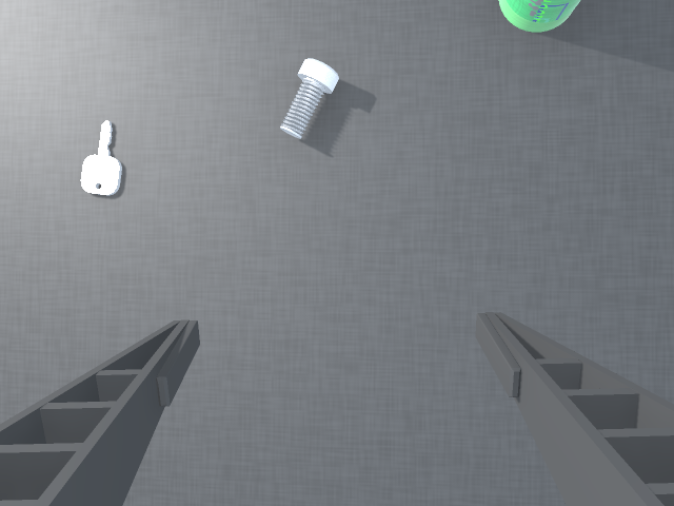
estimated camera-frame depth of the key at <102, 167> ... 393 millimetres
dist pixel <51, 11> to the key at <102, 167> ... 117 millimetres
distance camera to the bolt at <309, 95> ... 367 millimetres
